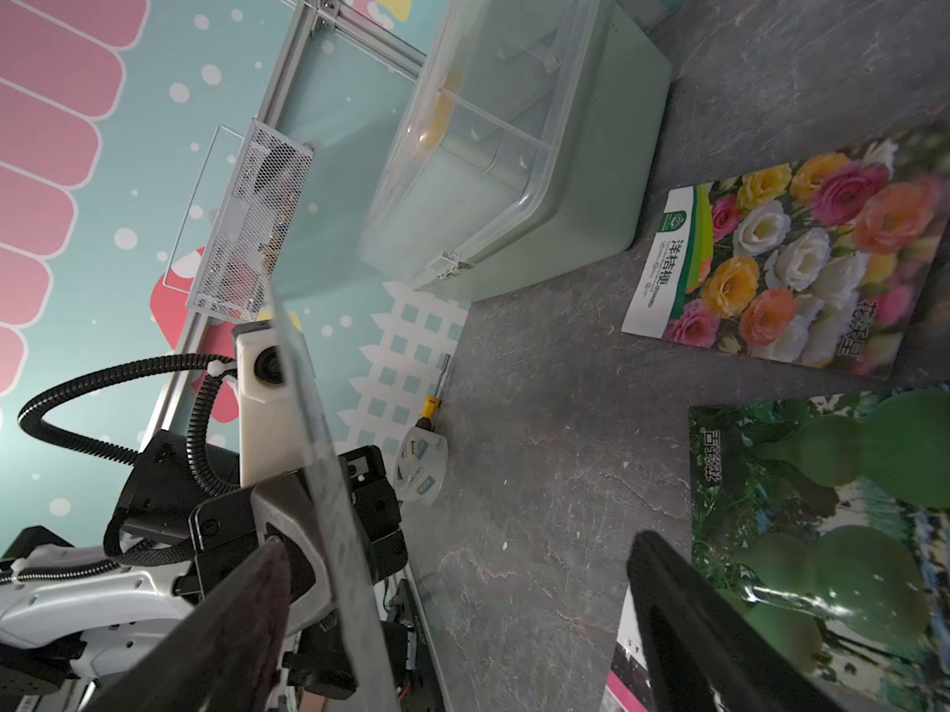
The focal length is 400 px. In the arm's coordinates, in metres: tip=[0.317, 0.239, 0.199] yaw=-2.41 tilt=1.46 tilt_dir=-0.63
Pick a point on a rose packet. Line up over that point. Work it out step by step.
Rose packet: pixel (791, 253)
Spot straight below the gripper: (902, 684)
Offset right in the image: about 0.078 m (measured parallel to the ground, though from here the point appears left of the landing spot)
Offset up in the image: about 0.175 m
Image right, in the arm's axes = (cos(yaw), sin(yaw)) = (cos(-2.41), sin(-2.41)) = (-0.744, -0.668)
Image up, in the arm's axes = (-sin(yaw), cos(yaw)) = (0.668, -0.744)
Move = offset right * image right + offset up * image up = 0.078 * (-0.744, -0.668) + 0.175 * (0.668, -0.744) = (0.059, -0.182) m
New position = tip + move = (0.317, 0.239) + (0.059, -0.182) = (0.376, 0.057) m
Distance to move = sqrt(0.059^2 + (-0.182)^2) = 0.191 m
Lined up before moving (within 0.02 m)? 0.191 >= 0.02, so no
